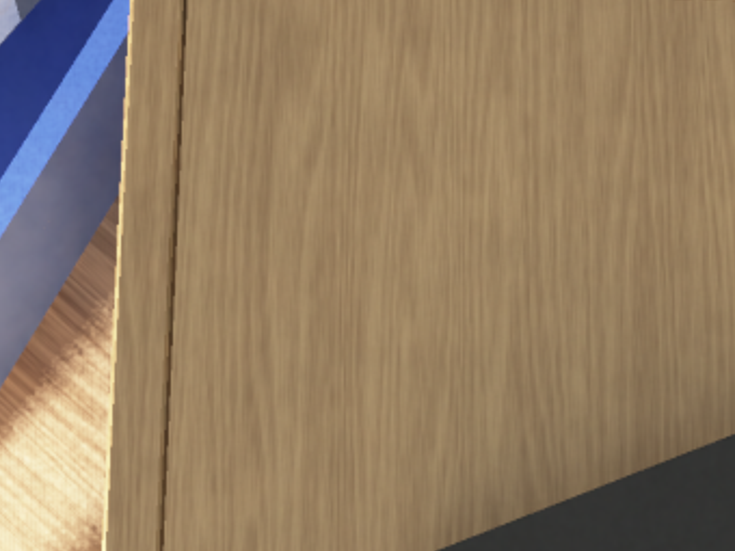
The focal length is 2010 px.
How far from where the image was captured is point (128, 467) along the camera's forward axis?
491mm

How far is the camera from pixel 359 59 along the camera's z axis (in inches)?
20.44

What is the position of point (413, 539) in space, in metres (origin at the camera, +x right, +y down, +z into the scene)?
(0.011, 0.064, 0.492)

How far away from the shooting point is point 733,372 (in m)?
0.507

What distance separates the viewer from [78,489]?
3.035 ft

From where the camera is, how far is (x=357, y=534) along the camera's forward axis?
19.35 inches

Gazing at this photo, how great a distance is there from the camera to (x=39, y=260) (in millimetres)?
868

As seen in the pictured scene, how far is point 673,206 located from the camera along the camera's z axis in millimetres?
516

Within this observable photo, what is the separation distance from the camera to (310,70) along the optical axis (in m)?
0.518

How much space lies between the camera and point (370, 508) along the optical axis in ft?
1.618
